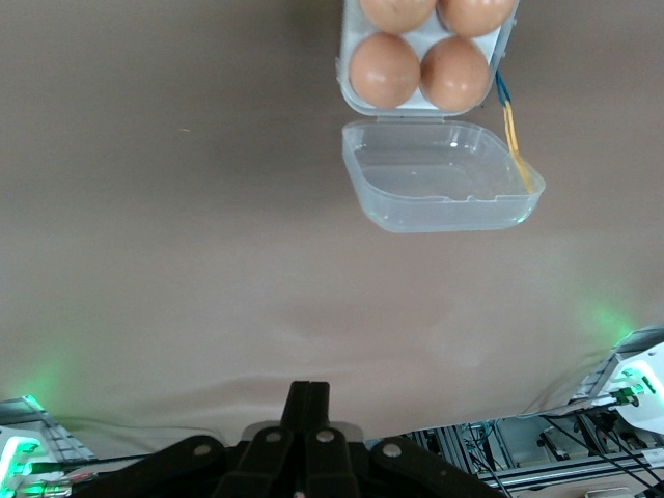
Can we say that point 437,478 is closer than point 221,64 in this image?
Yes

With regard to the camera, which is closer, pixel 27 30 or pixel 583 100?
pixel 27 30

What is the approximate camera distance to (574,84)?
12.52 inches

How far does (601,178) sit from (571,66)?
0.14 metres

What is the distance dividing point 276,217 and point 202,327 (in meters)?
0.18

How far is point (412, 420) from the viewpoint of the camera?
0.76 metres

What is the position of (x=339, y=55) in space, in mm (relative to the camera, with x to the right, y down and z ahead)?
(3, -137, 276)

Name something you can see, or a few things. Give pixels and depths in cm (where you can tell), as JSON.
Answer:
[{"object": "open lid", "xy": [441, 191]}, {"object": "box", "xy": [355, 101], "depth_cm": 26.2}]

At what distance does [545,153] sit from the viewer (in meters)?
0.36

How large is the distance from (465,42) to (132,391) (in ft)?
1.82

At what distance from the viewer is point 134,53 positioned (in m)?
0.26

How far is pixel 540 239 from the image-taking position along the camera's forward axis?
44.4 cm

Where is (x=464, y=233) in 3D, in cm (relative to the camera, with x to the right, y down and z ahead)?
(13.5, -2.0, 42.1)

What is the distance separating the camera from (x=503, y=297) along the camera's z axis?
512 millimetres

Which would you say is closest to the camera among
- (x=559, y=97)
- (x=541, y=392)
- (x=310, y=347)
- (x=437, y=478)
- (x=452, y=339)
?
(x=437, y=478)

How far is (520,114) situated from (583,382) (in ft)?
2.08

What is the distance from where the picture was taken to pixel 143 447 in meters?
0.66

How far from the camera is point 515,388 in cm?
72.1
